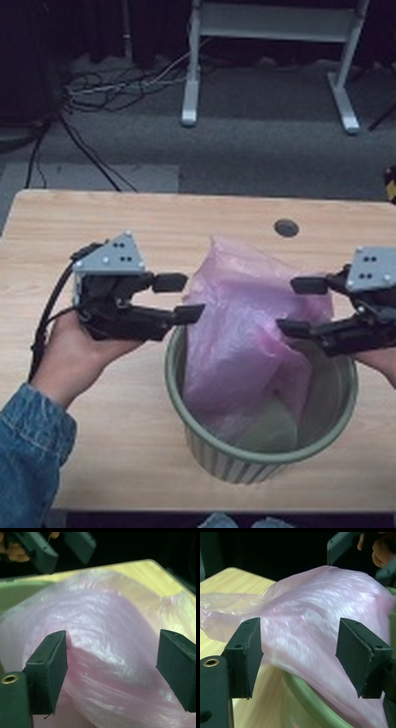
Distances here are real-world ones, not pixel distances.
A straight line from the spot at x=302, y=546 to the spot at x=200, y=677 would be 47 inches long.
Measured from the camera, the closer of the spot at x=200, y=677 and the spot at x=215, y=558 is the spot at x=200, y=677.
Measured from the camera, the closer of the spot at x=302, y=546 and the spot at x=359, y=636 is the spot at x=359, y=636.
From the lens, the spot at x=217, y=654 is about 14 inches away.
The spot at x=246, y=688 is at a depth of 3 inches.
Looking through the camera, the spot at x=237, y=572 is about 25 inches away.
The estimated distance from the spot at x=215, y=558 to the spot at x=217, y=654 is 54 inches.
